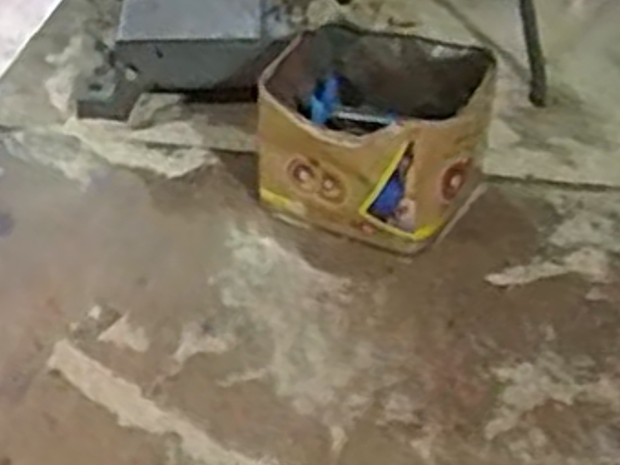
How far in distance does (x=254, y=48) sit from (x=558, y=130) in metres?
0.202

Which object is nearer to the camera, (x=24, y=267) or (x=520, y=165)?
(x=24, y=267)

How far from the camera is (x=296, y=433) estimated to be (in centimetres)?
56.5

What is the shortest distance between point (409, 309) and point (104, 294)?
16.5 cm

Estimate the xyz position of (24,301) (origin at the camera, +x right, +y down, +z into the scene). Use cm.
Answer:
(-15.6, 3.8, 64.1)

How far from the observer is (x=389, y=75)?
0.713 m

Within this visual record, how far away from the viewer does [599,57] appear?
32.86 inches

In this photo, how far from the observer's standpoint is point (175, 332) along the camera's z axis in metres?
0.619

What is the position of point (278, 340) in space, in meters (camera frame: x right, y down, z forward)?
(-0.017, 0.056, 0.615)

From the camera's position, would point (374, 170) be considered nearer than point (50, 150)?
Yes

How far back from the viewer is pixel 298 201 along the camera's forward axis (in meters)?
0.680

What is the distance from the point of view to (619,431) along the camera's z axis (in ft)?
1.856

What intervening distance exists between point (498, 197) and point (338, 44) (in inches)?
5.20

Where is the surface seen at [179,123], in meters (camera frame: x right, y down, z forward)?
(-0.086, -0.072, 0.780)

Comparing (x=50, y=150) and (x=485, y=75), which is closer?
(x=485, y=75)

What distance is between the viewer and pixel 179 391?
586 millimetres

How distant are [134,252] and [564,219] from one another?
245 mm

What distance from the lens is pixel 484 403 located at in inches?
22.84

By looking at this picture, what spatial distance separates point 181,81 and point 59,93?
0.095 m

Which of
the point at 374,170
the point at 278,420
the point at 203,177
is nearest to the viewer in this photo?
the point at 278,420

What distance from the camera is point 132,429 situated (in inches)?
22.36

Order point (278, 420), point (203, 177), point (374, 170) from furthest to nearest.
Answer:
point (203, 177) > point (374, 170) > point (278, 420)

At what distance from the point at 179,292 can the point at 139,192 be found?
108 mm
